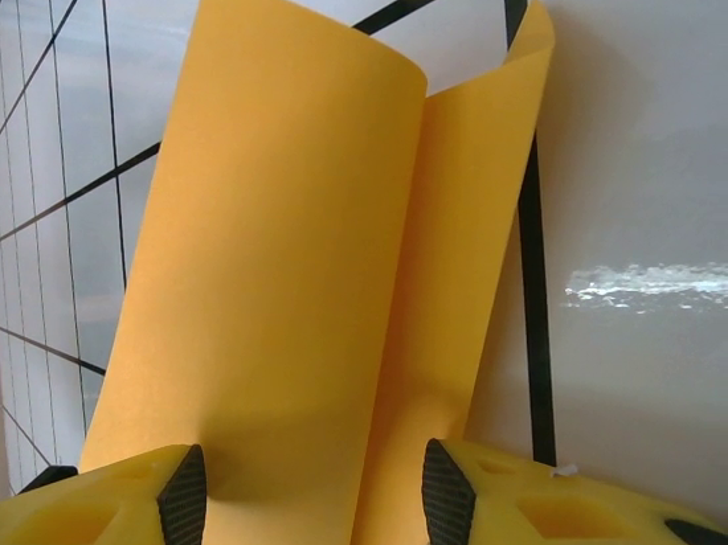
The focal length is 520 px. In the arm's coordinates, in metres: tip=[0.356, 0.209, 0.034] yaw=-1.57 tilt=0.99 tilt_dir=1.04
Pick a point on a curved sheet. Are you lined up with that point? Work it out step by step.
Curved sheet: pixel (291, 285)
Going straight down, the gripper lands at: (325, 466)
Offset right in the image ≈ 0.000 m
Offset up in the image ≈ 0.033 m
Image right, in the arm's axes = (cos(yaw), sin(yaw)) = (cos(-1.57), sin(-1.57)) = (0.001, -1.000)
Image up, in the arm's axes = (-sin(yaw), cos(yaw)) = (1.000, 0.001)
Move = offset right × image right + offset up × image up = 0.000 × (0.001, -1.000) + 0.033 × (1.000, 0.001) = (0.033, 0.000) m
Target = tip + move = (0.356, 0.209) + (0.033, 0.000) = (0.389, 0.209) m
Distance to move = √(0.033² + 0.000²) = 0.033 m
Lined up (within 0.02 m)? 0.033 ≥ 0.02, so no
